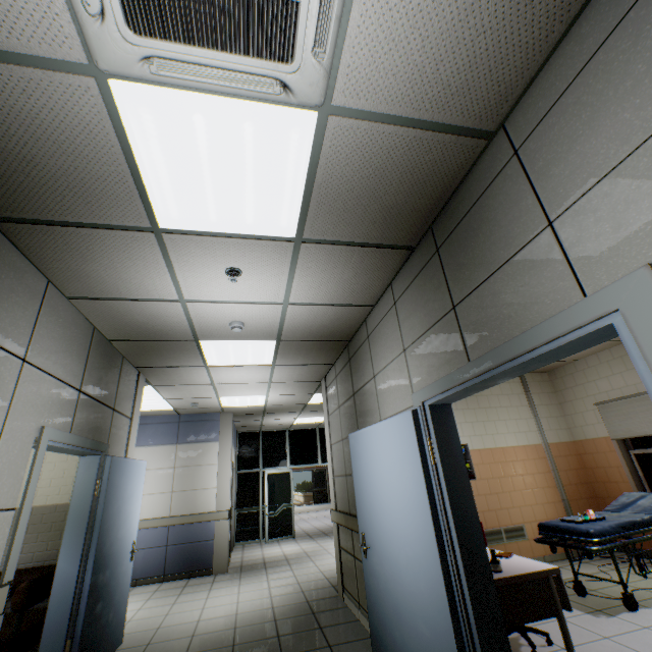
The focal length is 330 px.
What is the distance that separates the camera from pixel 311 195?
2.14m

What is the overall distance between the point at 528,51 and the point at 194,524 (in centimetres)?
867

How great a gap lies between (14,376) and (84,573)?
233cm

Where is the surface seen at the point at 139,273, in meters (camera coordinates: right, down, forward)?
(-1.56, -0.44, 2.72)

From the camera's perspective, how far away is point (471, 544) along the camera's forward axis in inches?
85.4

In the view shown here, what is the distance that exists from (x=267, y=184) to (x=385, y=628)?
3678 mm

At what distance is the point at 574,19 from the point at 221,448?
839cm

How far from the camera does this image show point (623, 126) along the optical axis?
48.0 inches

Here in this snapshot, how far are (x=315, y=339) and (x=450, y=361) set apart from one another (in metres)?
2.33

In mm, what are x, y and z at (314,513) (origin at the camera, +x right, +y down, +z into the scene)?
(-585, 9378, 16266)

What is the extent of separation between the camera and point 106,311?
3229mm

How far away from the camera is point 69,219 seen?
214cm

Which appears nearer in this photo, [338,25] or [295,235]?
[338,25]

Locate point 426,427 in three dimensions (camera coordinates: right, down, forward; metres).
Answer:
(0.77, 0.78, 2.52)

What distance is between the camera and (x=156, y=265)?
2.64m

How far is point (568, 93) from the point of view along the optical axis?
4.70ft

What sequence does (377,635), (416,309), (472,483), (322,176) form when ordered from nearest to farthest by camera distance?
(322,176)
(416,309)
(377,635)
(472,483)

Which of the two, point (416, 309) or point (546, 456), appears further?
point (546, 456)

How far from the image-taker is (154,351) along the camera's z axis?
14.0 ft

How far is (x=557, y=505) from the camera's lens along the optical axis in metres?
5.96

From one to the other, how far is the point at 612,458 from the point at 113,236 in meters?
8.12

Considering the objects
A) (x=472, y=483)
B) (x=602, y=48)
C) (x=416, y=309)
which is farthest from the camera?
(x=472, y=483)
